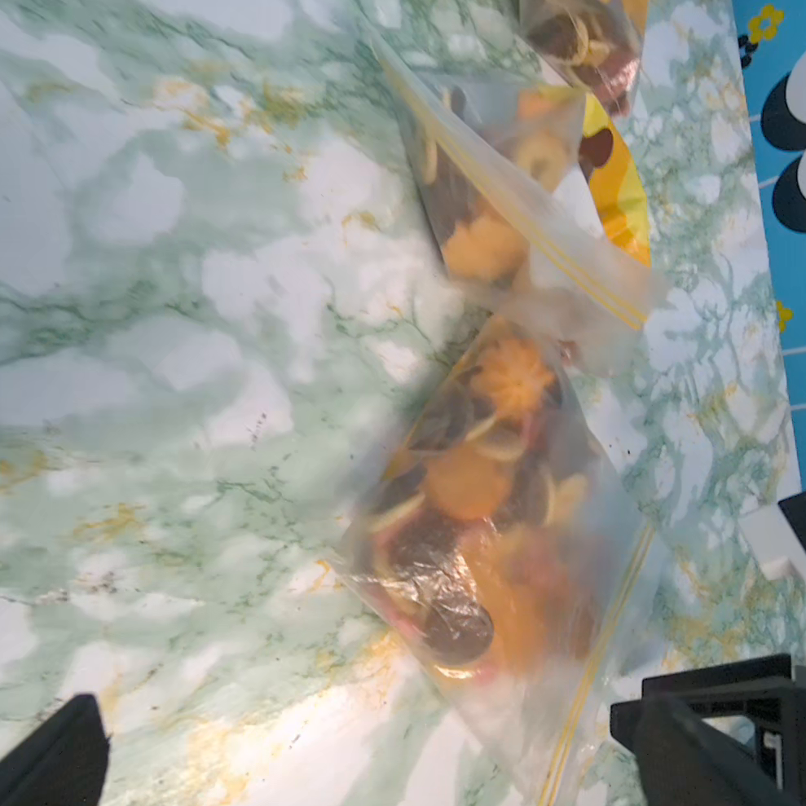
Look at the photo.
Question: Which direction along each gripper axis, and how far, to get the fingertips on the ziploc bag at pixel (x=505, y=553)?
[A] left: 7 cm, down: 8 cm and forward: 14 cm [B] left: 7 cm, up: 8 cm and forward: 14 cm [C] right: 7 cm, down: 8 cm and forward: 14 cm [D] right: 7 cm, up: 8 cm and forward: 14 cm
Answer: [C] right: 7 cm, down: 8 cm and forward: 14 cm

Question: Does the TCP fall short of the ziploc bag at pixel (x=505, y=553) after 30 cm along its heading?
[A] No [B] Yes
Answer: [A] No

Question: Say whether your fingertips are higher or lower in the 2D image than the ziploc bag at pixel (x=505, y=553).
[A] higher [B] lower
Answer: [B] lower

